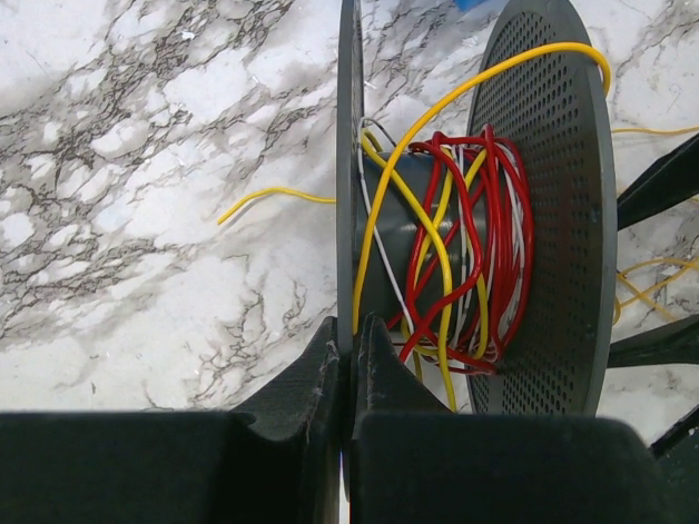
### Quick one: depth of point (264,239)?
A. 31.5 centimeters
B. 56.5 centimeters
A

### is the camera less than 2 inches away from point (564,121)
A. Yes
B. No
B

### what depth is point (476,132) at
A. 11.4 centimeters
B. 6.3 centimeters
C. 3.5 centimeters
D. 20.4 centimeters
D

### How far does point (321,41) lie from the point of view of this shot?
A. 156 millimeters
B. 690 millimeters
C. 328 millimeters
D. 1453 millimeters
C

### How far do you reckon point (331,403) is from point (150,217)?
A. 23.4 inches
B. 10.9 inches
B

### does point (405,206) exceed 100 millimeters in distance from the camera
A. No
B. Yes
B

